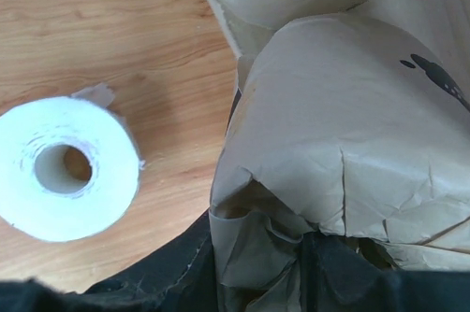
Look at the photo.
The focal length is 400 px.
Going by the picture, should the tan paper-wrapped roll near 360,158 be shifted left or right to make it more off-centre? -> right
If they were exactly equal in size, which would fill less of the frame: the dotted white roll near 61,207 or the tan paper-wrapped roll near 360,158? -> the dotted white roll
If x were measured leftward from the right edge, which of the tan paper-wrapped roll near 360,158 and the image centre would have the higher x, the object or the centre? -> the centre
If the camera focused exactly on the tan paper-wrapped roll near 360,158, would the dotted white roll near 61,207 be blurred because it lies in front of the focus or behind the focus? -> behind the focus
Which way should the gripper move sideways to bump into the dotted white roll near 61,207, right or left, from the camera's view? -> left
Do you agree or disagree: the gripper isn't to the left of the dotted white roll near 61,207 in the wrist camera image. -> agree
